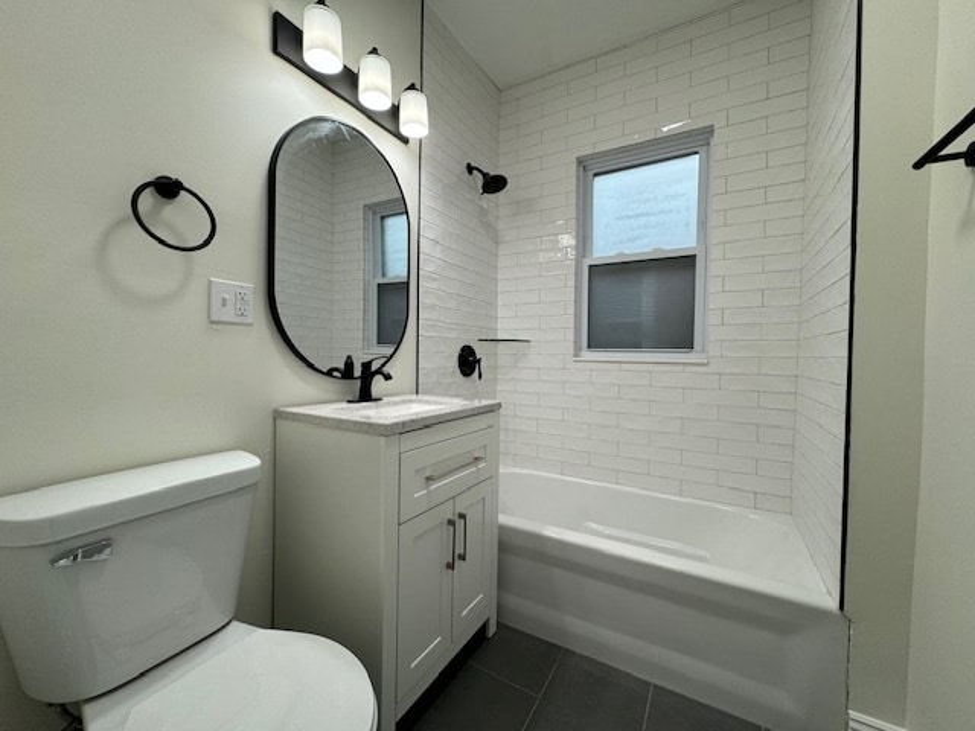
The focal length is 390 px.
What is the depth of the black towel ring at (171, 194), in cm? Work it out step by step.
Edge pixels: (136, 187), (211, 244)
Actual size: about 23.6 cm
Apparent size = sqrt((211 - 136)^2 + (244 - 187)^2) = 94 px
Depth = focal length * actual size / apparent size = 390 * 23.6 / 94 = 97.9 cm
